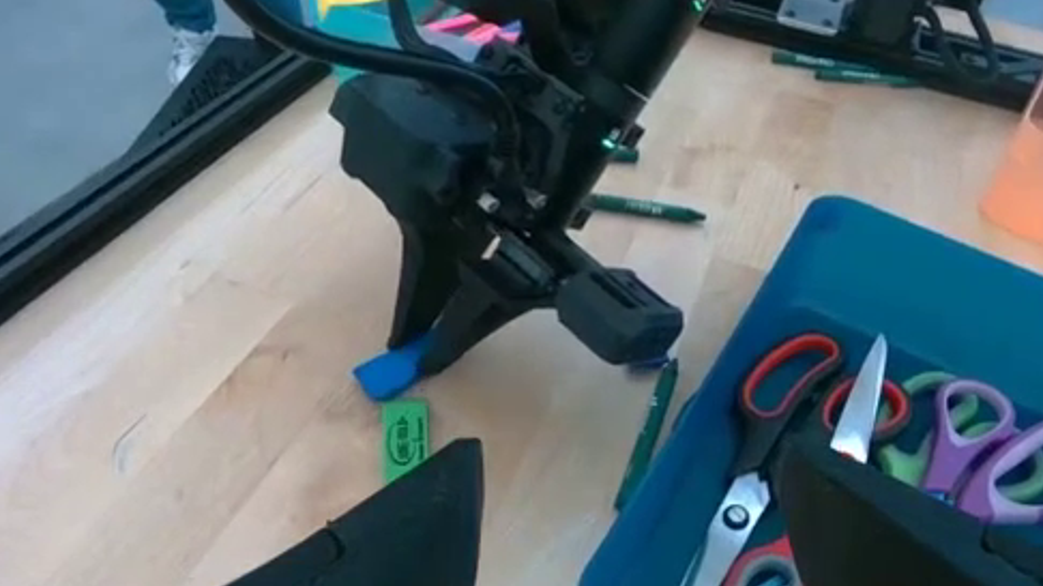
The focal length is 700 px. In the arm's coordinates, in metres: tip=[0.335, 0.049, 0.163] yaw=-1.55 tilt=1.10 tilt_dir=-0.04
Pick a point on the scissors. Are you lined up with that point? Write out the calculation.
Scissors: at (861, 398)
Spot straight below the gripper: below the image
Offset right in the image ~ 0.136 m
Offset up in the image ~ 0.135 m
Image right, in the arm's axes = (cos(yaw), sin(yaw)) = (cos(-1.55), sin(-1.55)) = (0.021, -1.000)
Image up, in the arm's axes = (-sin(yaw), cos(yaw)) = (1.000, 0.021)
Move = offset right * image right + offset up * image up = 0.136 * (0.021, -1.000) + 0.135 * (1.000, 0.021) = (0.138, -0.133) m
New position = tip + move = (0.335, 0.049) + (0.138, -0.133) = (0.473, -0.084) m
Length of the move = sqrt(0.138**2 + (-0.133)**2) = 0.192 m
Lined up (within 0.02 m)? 0.192 >= 0.02, so no
